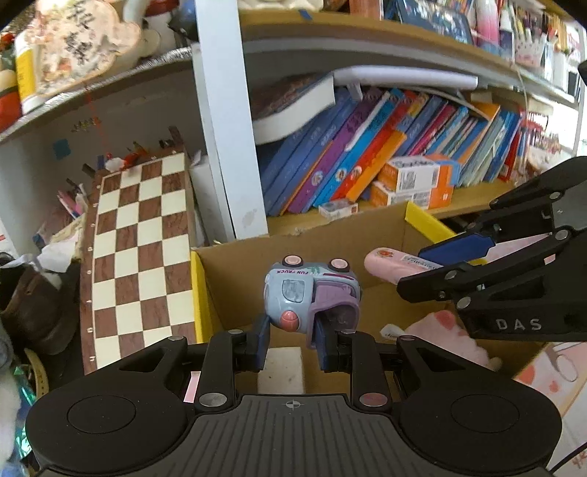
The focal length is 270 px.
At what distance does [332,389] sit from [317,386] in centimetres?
1.5

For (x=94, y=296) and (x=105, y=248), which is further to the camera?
(x=105, y=248)

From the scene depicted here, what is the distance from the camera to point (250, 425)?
51 mm

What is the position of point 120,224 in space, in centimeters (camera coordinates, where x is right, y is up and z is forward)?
(-20.8, 3.5, 27.9)

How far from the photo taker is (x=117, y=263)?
0.848 feet

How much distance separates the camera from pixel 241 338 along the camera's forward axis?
10.4 cm

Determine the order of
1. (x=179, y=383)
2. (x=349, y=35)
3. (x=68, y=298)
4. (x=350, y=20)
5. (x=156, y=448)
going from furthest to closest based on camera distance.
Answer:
(x=349, y=35) → (x=68, y=298) → (x=350, y=20) → (x=179, y=383) → (x=156, y=448)

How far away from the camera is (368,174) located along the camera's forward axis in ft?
1.36

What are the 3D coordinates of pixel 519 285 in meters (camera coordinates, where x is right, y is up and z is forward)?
(0.084, -0.012, 0.076)

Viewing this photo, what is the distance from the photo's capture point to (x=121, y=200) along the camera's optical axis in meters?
0.29

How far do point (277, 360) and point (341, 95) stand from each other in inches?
14.02

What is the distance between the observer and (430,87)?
1.228 feet

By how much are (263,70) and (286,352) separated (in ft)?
1.65

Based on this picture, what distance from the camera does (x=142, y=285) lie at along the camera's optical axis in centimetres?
25.1

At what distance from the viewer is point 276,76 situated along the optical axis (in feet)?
1.52

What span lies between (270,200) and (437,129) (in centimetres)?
32.3

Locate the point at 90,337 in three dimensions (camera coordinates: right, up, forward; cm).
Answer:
(-21.7, -8.9, 22.2)

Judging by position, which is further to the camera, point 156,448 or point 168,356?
point 168,356

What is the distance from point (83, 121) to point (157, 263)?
445mm

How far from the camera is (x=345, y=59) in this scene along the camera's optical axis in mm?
454

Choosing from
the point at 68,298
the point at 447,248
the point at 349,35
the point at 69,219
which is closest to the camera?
the point at 447,248

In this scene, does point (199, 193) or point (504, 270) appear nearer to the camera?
point (504, 270)

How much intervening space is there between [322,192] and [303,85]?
0.17 m
